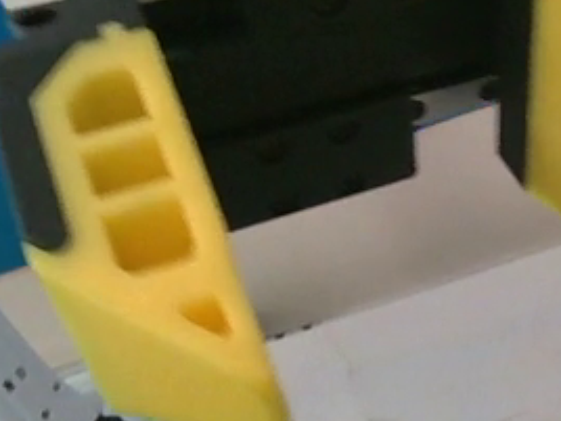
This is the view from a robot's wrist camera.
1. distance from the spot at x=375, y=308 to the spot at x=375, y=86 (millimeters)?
~620 millimetres
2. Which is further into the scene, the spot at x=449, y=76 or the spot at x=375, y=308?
the spot at x=375, y=308
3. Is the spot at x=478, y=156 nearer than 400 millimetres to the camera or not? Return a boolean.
false
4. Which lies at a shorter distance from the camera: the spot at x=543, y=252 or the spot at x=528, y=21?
the spot at x=528, y=21
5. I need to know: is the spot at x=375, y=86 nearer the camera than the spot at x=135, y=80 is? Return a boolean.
false
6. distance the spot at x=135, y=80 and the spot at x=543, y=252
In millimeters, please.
~671 millimetres
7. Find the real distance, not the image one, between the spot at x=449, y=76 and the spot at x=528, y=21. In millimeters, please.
~27 millimetres
